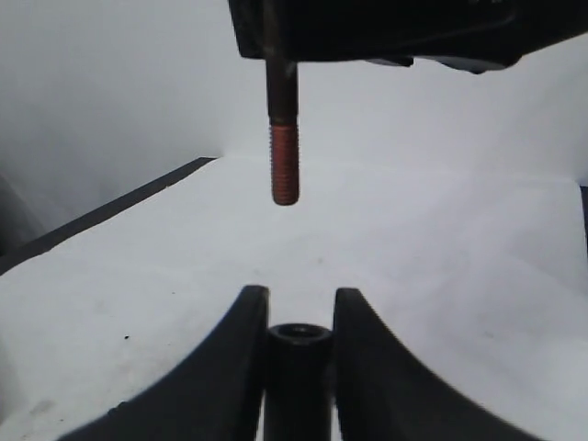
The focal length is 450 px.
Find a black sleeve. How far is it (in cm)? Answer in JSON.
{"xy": [299, 363], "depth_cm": 10.6}
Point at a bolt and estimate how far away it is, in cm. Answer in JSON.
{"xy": [283, 156], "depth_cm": 14.0}
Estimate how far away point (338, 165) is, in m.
0.783
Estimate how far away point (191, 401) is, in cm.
6.8
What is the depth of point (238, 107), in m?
0.836
